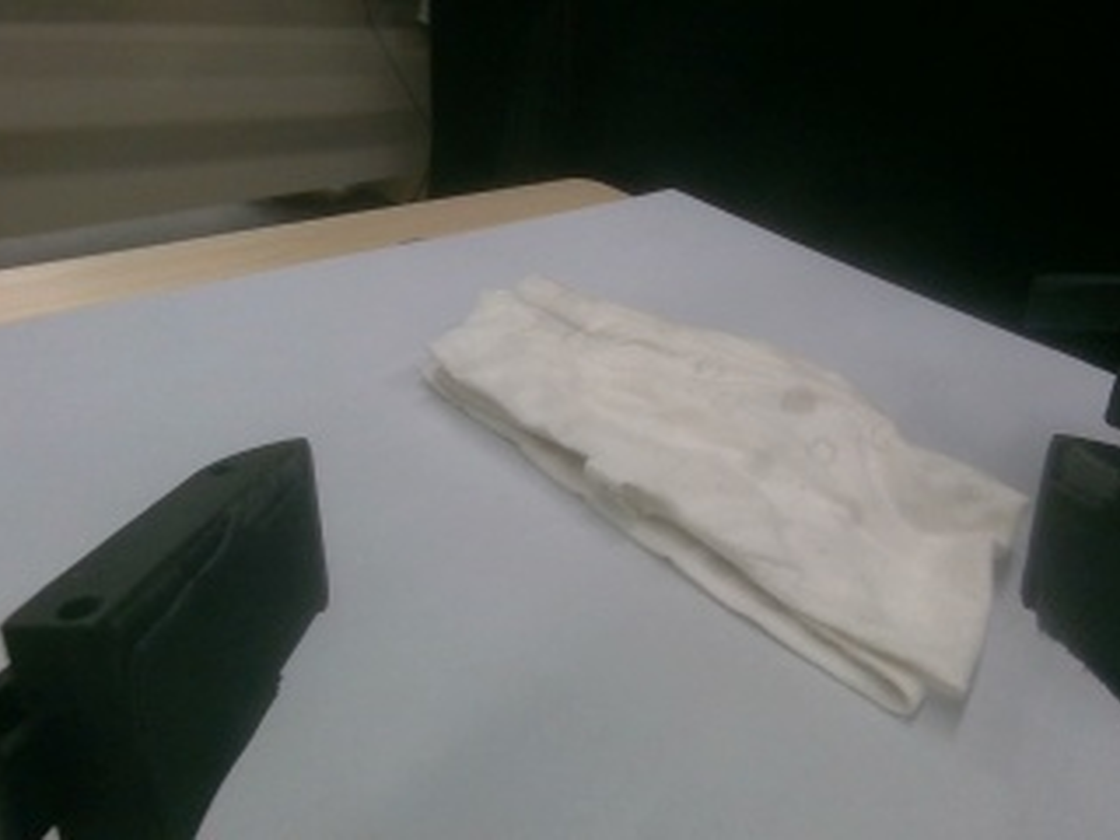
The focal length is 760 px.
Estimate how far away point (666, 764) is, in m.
0.220
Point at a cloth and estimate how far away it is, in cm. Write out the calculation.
Pixel: (729, 467)
Edge pixels: (481, 299), (985, 623)
Size in the image = √((985 − 481)² + (623 − 299)²) = 599 px
True size ≈ 25.9 cm
Distance = focal length × true size / size in the image = 760 × 25.9 / 599 = 32.9 cm
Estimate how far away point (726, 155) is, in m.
0.998
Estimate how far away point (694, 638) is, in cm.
26.1
